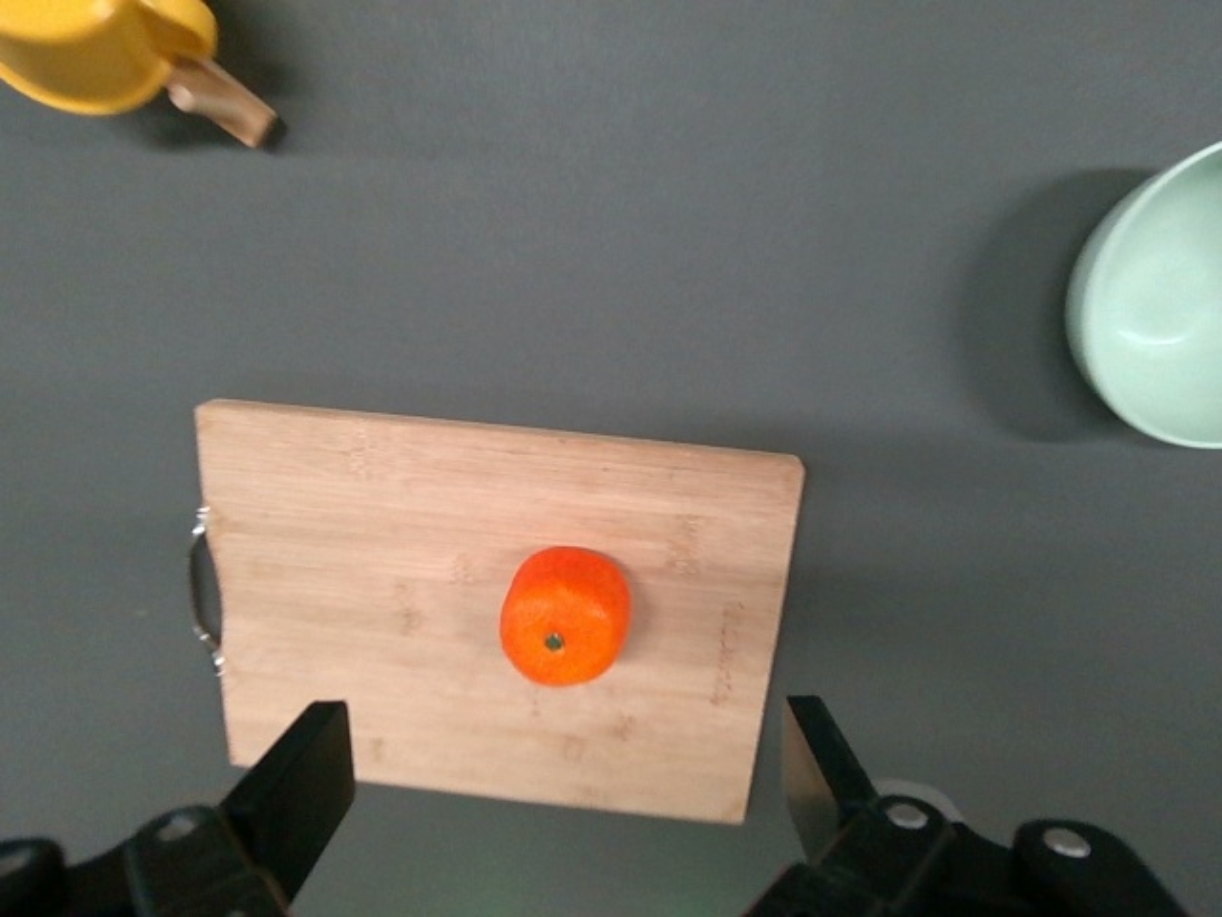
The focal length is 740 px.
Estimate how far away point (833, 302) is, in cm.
37.6
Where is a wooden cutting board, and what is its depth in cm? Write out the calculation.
Location: (371, 535)
Edge pixels: (219, 579), (777, 641)
Span in pixels = sqrt((777 - 219)^2 + (641 - 579)^2) = 561 px
Real span ≈ 32.8 cm
Depth = focal length * real span / span in pixels = 740 * 32.8 / 561 = 43.3 cm
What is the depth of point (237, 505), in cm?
41.8
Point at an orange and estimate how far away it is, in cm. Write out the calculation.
Location: (566, 612)
Edge pixels: (566, 547), (566, 684)
Span in pixels = 684 - 547 = 137 px
Real span ≈ 7.2 cm
Depth = focal length * real span / span in pixels = 740 * 7.2 / 137 = 38.9 cm
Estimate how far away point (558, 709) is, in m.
0.45
